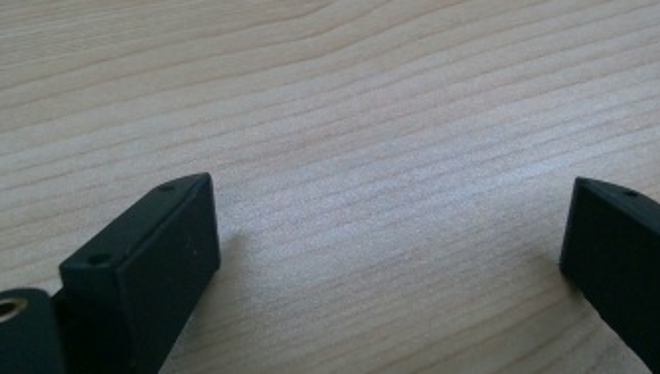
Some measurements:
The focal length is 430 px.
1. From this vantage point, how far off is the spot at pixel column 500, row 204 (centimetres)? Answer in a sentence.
Seen from the camera, the spot at pixel column 500, row 204 lies at a depth of 11.4 centimetres.
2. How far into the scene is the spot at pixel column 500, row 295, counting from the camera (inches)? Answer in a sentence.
The spot at pixel column 500, row 295 has a depth from the camera of 4.1 inches.
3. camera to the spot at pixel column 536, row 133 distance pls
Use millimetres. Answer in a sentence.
The camera sees the spot at pixel column 536, row 133 at a depth of 123 millimetres.
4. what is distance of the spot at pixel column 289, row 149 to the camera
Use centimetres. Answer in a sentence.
The spot at pixel column 289, row 149 is at a depth of 12.3 centimetres.
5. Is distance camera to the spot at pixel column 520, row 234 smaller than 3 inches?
No
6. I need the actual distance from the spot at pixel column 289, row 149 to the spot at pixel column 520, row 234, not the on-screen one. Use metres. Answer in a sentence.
The straight-line distance between the spot at pixel column 289, row 149 and the spot at pixel column 520, row 234 is 0.067 metres.
